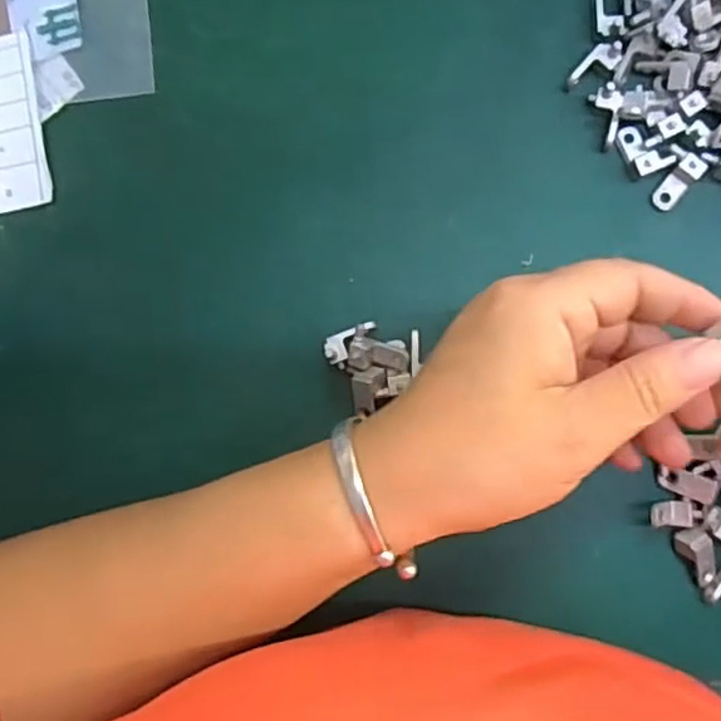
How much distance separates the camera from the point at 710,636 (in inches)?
11.48

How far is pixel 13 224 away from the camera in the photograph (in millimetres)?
332

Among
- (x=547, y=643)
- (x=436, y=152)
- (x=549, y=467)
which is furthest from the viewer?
(x=436, y=152)

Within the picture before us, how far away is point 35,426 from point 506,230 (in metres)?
0.22

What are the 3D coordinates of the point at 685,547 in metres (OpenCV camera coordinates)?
(0.132, 0.075, 0.286)

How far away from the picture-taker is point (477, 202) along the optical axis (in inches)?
12.26

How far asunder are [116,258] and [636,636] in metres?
0.27

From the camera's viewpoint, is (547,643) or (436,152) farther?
(436,152)

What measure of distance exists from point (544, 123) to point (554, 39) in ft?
0.12

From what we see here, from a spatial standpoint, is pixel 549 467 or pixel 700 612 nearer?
pixel 549 467

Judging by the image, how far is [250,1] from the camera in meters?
0.32

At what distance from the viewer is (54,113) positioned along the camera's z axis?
1.079 feet

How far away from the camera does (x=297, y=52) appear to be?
32.2 centimetres

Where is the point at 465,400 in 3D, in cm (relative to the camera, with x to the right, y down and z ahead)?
(3.0, 1.1, 20.5)

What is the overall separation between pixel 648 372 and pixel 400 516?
85mm

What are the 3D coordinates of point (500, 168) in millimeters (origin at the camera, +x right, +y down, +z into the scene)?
(61, -81, 311)

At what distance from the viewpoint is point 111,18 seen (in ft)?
1.07

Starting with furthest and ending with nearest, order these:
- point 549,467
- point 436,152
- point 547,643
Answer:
point 436,152
point 547,643
point 549,467

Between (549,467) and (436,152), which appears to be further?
(436,152)

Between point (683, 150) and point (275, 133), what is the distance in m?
0.17

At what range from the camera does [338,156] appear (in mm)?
320

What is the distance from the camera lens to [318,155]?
321mm

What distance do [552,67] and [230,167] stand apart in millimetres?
144
